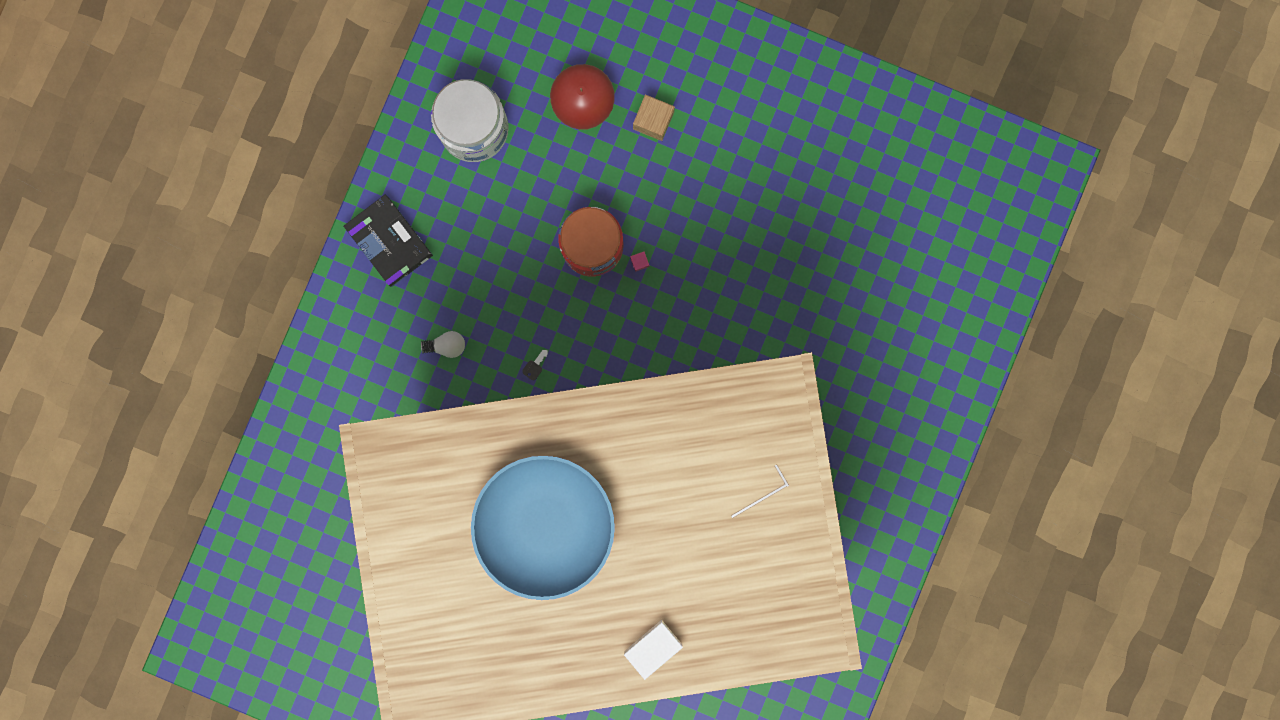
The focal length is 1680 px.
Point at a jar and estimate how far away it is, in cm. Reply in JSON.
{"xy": [470, 120], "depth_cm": 200.5}
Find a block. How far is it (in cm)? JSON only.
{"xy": [639, 261], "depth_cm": 208.4}
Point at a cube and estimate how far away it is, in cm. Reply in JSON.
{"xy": [653, 117], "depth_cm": 207.2}
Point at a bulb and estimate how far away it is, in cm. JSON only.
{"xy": [445, 345], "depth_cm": 206.5}
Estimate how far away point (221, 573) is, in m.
2.083
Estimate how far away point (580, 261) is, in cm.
200.8
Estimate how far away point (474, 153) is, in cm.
204.2
